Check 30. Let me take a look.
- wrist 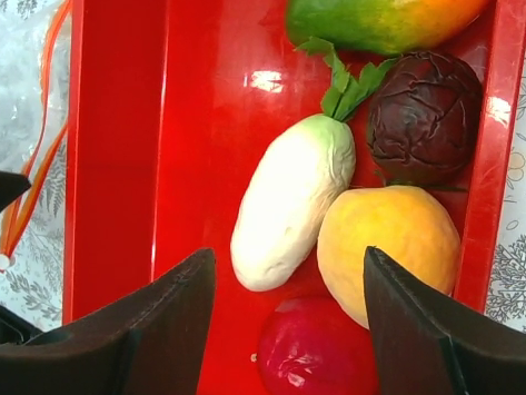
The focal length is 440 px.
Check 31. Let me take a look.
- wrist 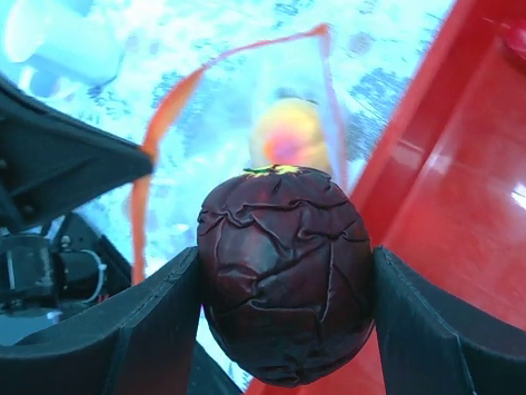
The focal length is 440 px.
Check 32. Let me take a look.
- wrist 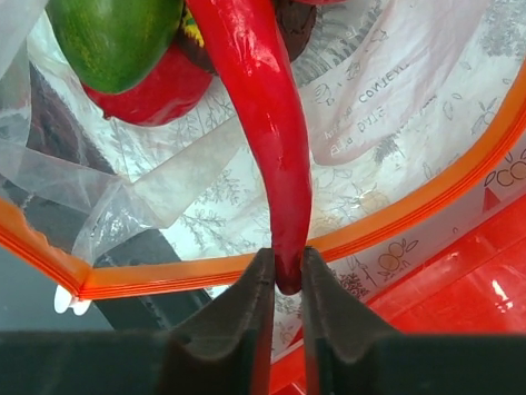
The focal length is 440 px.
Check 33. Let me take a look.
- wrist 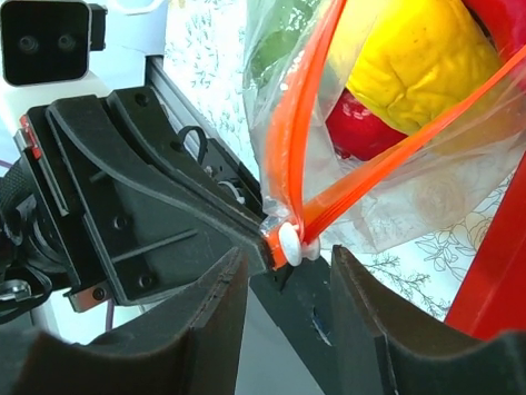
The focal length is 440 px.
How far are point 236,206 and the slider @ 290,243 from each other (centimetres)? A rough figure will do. 4
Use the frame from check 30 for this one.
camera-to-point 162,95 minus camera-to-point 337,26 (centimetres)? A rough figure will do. 13
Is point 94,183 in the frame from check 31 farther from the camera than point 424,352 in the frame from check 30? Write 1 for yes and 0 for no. 1
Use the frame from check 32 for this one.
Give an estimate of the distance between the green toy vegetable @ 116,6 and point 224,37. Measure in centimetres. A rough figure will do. 8
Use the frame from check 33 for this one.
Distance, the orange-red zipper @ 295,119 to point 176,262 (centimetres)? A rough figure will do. 9
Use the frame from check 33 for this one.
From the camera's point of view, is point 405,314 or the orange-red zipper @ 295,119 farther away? orange-red zipper @ 295,119
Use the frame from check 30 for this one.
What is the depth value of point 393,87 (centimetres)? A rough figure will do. 22
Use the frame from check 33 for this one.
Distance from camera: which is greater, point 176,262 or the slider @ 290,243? point 176,262
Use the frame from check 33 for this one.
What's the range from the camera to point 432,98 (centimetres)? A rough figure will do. 17
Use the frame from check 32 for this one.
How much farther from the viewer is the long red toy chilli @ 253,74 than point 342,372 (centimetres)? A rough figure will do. 7
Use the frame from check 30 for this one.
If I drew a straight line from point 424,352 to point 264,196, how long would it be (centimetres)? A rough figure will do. 19
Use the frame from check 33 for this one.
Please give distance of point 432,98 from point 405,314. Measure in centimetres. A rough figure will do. 11
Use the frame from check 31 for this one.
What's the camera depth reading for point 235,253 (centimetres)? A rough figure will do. 13
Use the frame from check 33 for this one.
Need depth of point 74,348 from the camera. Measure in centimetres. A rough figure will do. 4
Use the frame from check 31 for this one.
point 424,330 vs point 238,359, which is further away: point 238,359
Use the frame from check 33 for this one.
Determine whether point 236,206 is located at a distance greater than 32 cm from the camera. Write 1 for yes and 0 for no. 0
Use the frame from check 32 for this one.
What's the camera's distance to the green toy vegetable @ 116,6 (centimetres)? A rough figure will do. 17
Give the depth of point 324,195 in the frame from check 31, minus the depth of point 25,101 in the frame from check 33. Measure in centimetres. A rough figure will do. -8
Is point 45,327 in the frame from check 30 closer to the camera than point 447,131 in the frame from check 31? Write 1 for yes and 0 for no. 0
